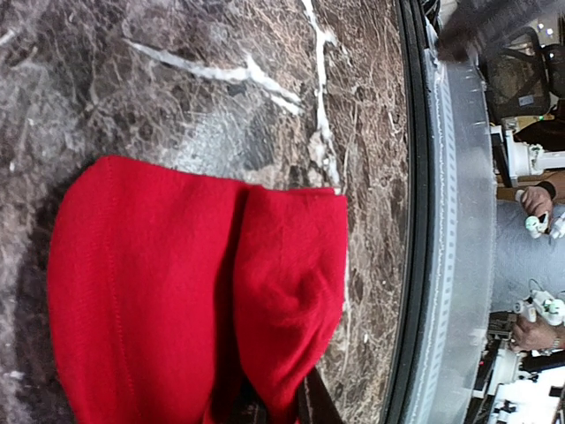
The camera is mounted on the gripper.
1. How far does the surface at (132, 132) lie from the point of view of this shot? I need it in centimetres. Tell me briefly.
Roughly 7cm from the viewpoint.
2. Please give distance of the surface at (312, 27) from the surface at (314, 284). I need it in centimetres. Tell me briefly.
Around 12cm.
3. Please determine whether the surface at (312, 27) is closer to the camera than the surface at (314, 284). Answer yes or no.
no
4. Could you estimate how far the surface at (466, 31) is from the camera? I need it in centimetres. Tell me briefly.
It's about 4cm away.
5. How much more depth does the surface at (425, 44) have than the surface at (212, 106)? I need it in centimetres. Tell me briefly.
Around 16cm, I think.
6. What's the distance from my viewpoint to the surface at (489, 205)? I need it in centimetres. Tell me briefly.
Its depth is about 46cm.
